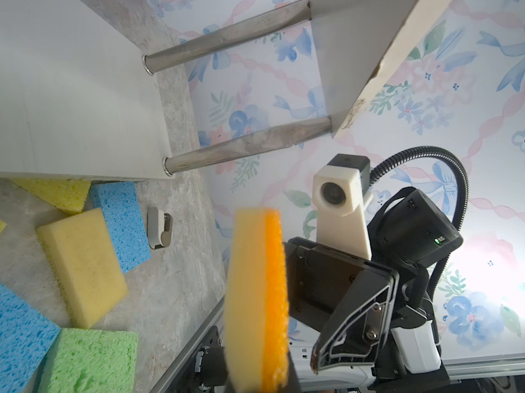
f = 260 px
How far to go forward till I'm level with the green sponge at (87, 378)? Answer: 9.5 centimeters.
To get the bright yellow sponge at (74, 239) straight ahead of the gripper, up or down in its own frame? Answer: Down.
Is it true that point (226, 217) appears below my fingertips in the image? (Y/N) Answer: N.
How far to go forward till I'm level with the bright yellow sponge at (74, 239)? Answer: 17.1 centimeters.
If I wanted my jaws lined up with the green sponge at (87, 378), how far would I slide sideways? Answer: 18.2 centimeters to the left.
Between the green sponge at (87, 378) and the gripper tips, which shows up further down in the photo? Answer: The green sponge at (87, 378).
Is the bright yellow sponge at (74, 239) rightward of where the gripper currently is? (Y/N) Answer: N.
